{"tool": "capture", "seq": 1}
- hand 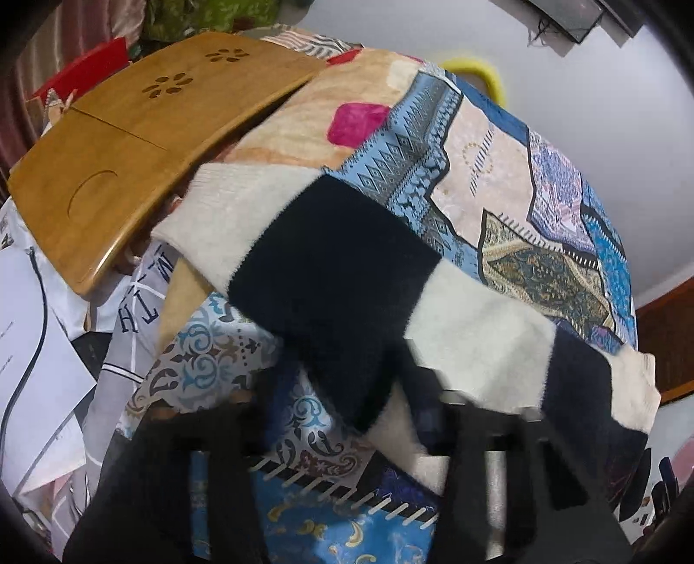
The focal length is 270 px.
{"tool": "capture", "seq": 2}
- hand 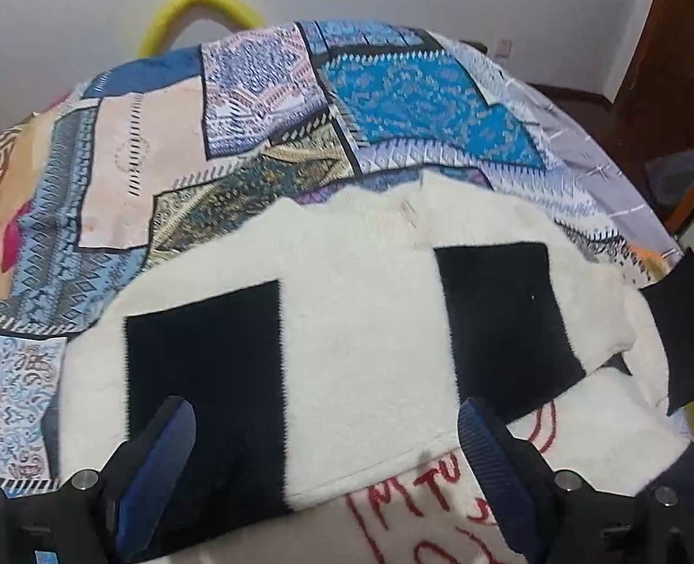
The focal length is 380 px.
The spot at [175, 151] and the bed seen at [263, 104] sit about 0.137 m from each other.
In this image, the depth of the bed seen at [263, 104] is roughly 0.480 m.
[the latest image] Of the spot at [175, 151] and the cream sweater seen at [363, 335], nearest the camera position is the cream sweater seen at [363, 335].
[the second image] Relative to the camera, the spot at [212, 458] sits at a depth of 0.178 m.
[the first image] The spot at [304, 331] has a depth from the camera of 0.120 m.
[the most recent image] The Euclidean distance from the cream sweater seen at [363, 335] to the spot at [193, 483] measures 0.125 m.
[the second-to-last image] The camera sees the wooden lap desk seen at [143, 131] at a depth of 0.201 m.
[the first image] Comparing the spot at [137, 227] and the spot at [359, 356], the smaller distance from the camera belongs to the spot at [359, 356].
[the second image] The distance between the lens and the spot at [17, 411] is 0.221 m.
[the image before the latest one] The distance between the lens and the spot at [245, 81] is 0.282 m.
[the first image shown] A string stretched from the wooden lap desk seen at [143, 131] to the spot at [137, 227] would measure 0.134 m.
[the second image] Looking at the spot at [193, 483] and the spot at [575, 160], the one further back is the spot at [575, 160].
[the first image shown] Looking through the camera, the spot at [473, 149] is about 0.329 m away.
